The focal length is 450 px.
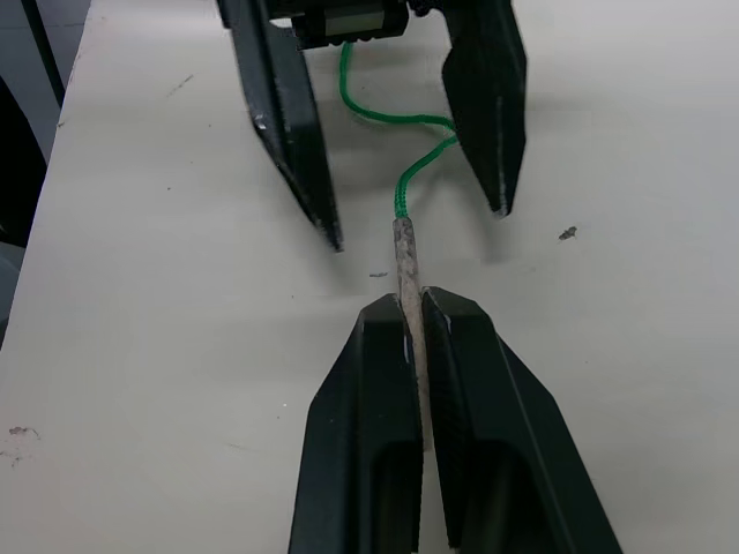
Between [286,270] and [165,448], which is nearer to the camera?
[165,448]

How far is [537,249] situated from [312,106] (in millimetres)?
75

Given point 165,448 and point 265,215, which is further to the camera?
point 265,215

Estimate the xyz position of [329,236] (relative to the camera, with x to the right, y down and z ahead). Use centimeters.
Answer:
(-0.9, -0.9, 10.5)

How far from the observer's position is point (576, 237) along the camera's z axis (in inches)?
5.31

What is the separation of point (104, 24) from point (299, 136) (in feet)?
0.48

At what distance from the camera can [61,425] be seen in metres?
0.10

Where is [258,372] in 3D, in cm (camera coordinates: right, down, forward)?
(-2.7, 2.4, 10.9)

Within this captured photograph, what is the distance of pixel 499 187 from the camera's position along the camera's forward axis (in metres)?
0.11

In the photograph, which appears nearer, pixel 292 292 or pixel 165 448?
pixel 165 448

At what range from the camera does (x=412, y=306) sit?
10.9 centimetres

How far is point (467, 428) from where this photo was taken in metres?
0.06

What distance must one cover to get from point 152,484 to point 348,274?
66 millimetres

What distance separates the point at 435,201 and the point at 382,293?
3.7cm

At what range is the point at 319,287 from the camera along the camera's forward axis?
0.395ft

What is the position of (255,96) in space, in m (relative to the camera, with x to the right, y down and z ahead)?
(-0.025, -0.038, 0.098)

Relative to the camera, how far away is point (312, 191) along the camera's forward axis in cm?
10.1

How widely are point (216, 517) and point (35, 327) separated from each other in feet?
0.22

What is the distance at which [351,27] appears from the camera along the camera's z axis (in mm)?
127

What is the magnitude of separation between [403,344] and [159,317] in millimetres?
74

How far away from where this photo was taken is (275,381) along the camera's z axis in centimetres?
10.8
